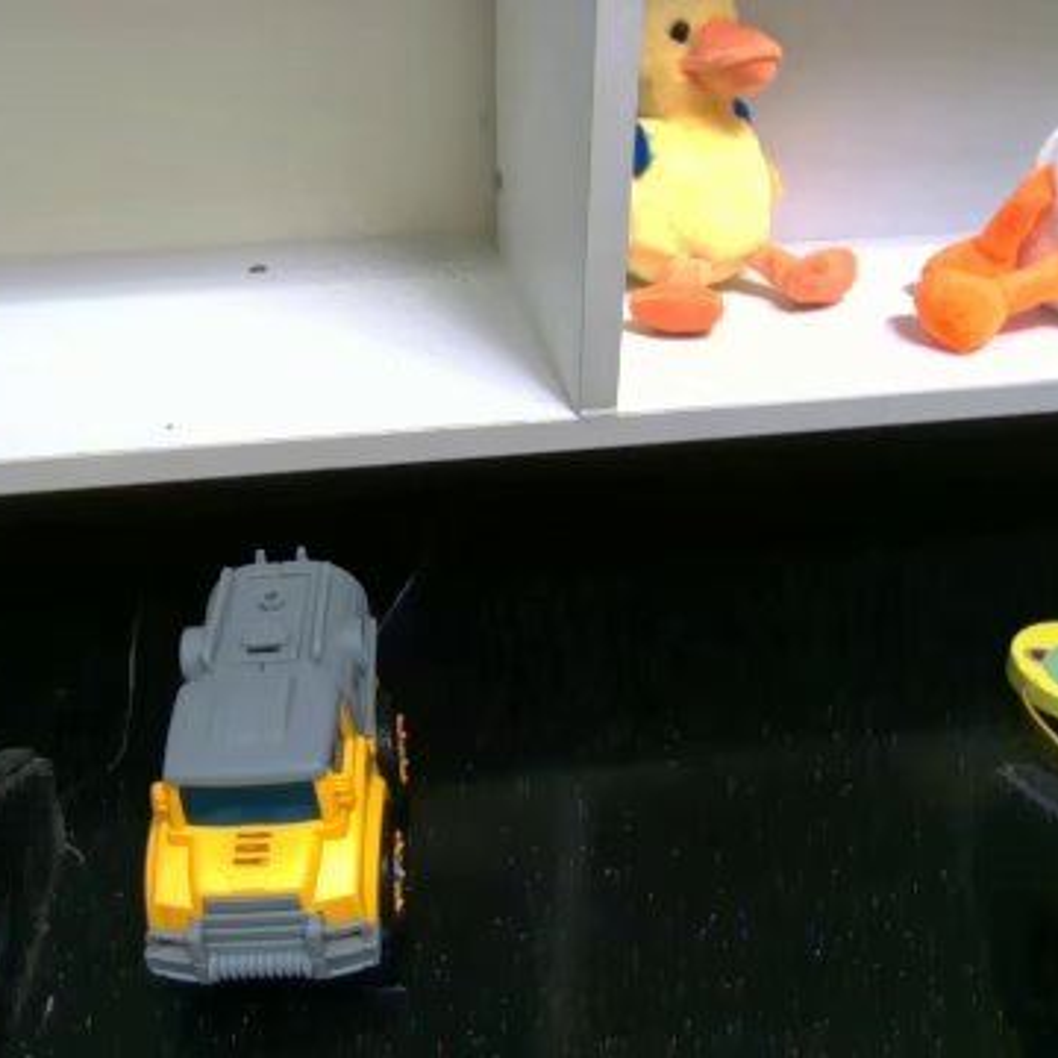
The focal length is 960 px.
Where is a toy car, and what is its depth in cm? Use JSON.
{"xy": [277, 797], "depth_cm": 22.2}
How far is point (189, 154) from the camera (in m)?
0.43
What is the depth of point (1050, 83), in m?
0.42
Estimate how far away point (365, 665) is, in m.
0.26
